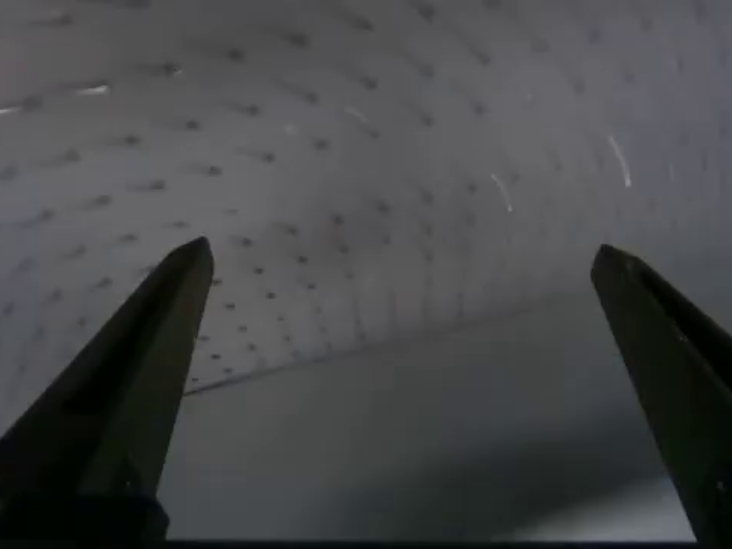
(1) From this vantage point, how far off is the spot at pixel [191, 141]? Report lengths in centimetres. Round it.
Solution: 24
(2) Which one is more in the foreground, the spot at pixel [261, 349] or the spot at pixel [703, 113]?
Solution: spot at pixel [703, 113]
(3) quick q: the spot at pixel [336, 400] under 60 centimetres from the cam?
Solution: Yes
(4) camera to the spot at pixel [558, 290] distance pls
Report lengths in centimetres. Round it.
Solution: 38
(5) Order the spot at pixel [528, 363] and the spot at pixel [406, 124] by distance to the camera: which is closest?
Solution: spot at pixel [406, 124]
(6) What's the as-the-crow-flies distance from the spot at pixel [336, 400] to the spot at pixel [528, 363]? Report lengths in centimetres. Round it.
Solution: 14
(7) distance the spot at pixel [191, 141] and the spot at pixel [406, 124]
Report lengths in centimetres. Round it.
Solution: 11
